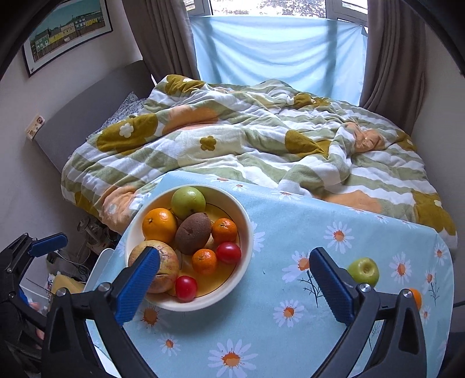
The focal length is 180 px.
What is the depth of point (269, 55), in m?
0.99
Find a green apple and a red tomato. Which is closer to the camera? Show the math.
Green apple: at (188, 201), depth: about 26.0 cm
Red tomato: at (228, 252), depth: about 22.3 cm
Compare the depths: 22.3 < 26.0
Answer: red tomato
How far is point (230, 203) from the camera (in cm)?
27.2
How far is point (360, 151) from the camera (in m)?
0.60
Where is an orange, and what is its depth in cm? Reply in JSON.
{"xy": [159, 223], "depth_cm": 23.8}
